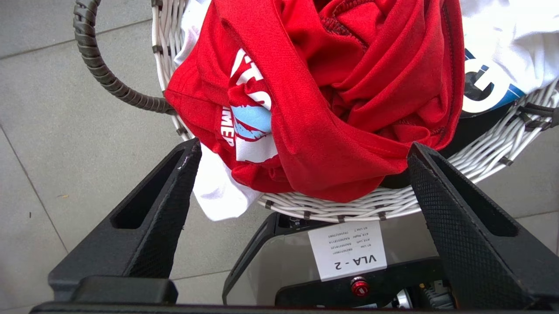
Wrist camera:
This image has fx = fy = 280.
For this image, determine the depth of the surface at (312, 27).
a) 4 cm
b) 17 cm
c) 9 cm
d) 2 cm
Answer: b
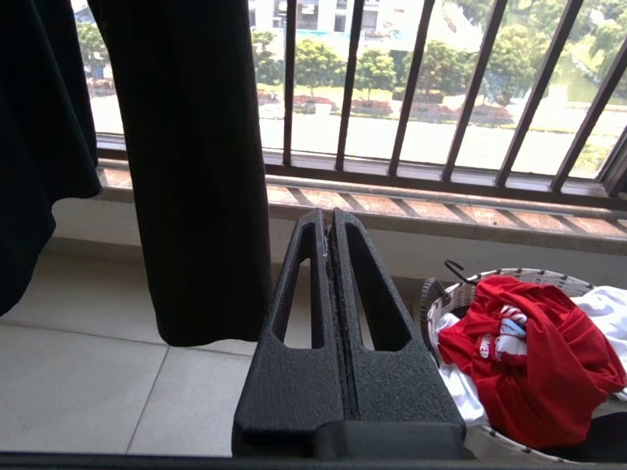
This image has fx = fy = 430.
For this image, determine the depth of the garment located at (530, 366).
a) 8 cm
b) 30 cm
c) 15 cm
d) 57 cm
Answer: d
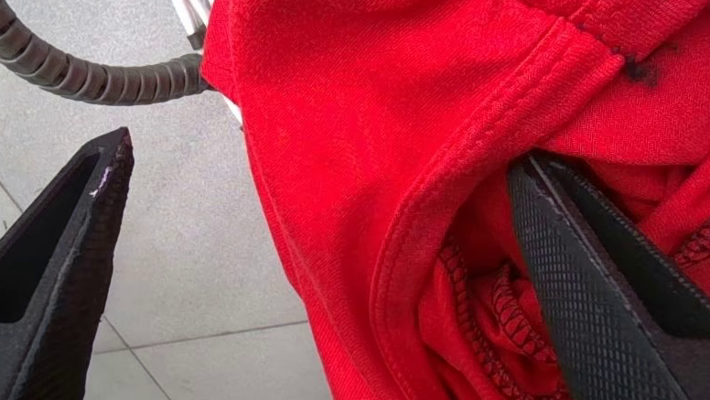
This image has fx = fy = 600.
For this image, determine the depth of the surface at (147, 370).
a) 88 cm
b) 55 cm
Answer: a
